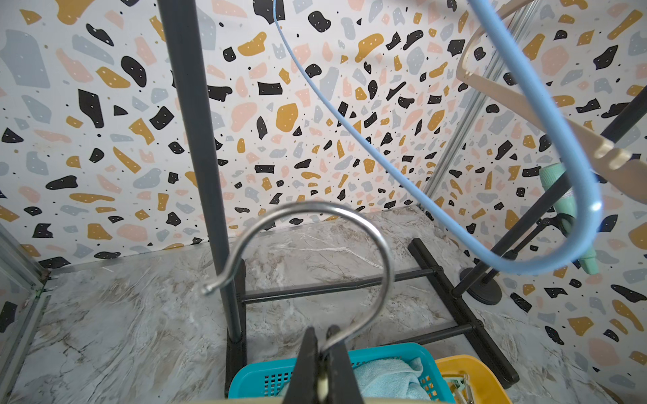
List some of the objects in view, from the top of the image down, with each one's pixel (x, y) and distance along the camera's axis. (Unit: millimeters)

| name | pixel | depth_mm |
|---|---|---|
| black metal clothes rack | [179, 21] | 142 |
| black stand | [485, 291] | 665 |
| black stand | [468, 325] | 552 |
| light blue towel | [392, 378] | 371 |
| teal plastic basket | [267, 379] | 364 |
| yellow plastic basket | [486, 388] | 455 |

